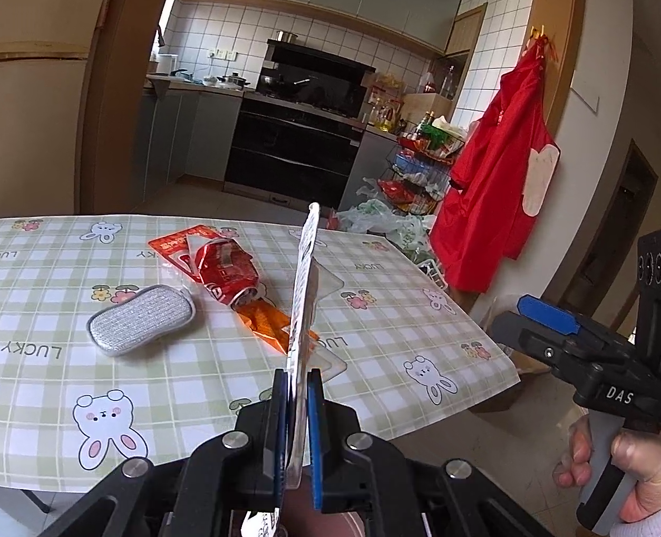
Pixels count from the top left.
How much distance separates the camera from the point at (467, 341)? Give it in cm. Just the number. 63.2
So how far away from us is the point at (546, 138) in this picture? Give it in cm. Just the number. 90.3
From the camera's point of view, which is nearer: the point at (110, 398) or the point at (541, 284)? point at (110, 398)
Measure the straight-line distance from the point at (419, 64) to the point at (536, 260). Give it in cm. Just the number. 219.9
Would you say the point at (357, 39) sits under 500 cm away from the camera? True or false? True.
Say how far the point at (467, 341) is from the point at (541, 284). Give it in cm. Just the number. 88.1
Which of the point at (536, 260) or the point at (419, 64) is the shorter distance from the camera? point at (536, 260)
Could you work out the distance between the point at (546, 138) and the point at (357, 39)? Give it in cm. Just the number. 212.9
